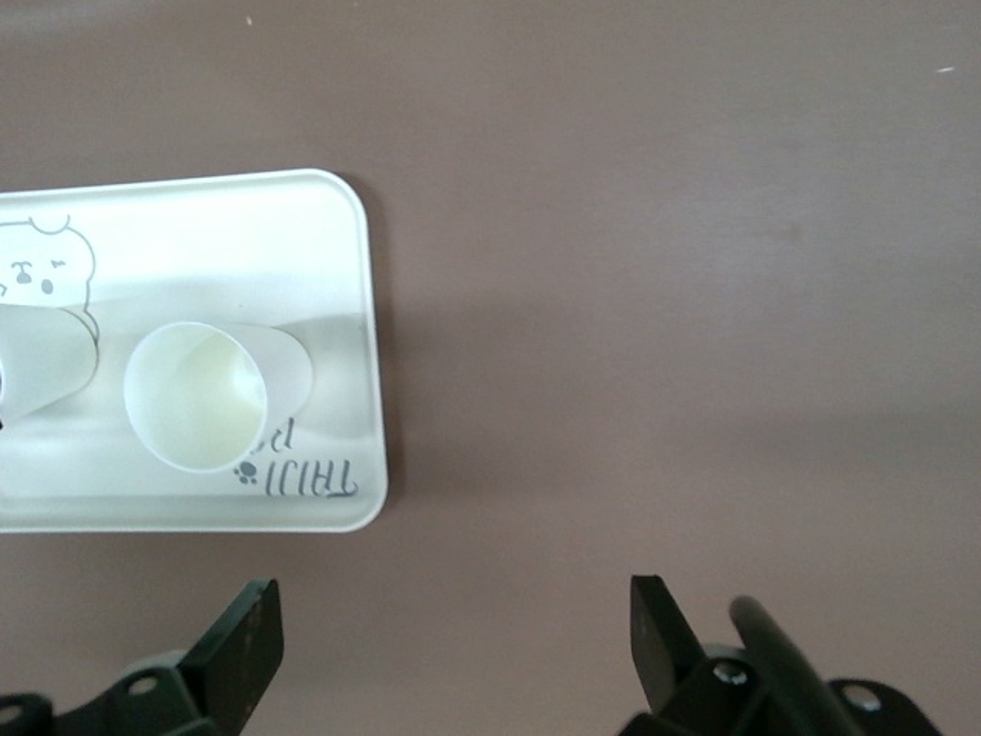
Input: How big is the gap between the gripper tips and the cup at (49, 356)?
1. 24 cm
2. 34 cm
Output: 2.
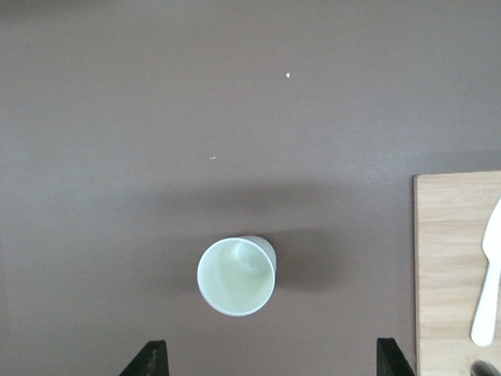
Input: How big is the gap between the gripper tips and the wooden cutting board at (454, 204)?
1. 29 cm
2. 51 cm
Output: 1.
